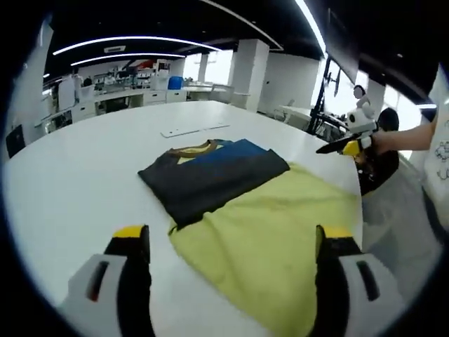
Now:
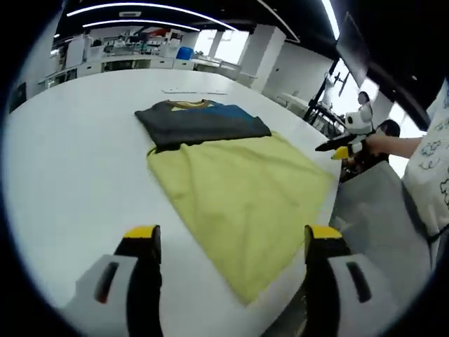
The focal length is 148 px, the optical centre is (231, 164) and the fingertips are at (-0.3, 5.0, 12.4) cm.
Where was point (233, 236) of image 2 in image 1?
[282, 304]
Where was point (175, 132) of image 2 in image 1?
[192, 197]
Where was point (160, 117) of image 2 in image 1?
[169, 178]
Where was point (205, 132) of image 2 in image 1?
[223, 188]
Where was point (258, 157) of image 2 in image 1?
[284, 204]
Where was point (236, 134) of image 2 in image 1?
[255, 181]
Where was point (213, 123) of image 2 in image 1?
[229, 173]
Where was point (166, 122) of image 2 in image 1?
[178, 185]
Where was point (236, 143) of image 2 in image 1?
[258, 193]
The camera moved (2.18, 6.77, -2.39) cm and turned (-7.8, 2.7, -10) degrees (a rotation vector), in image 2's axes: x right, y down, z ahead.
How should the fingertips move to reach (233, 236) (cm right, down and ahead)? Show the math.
Match in image 1: (282, 304)
Lens distortion: too large to triangulate
Depth ~ 15.3 cm
Right of the camera ~ 0.3 cm
Down from the camera ~ 8.1 cm
From the fingertips = (right, down, depth) - fingertips = (0.3, 8.1, 15.3) - (-0.3, 5.0, 12.4) = (0.6, 3.1, 2.9) cm
Between the fingers? no
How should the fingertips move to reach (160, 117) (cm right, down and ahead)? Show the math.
Match in image 1: (169, 178)
Lens distortion: too large to triangulate
Depth ~ 27.9 cm
Right of the camera ~ -15.1 cm
Down from the camera ~ -10.1 cm
From the fingertips = (right, down, depth) - fingertips = (-15.1, -10.1, 27.9) - (-0.3, 5.0, 12.4) = (-14.8, -15.1, 15.5) cm
Between the fingers? no
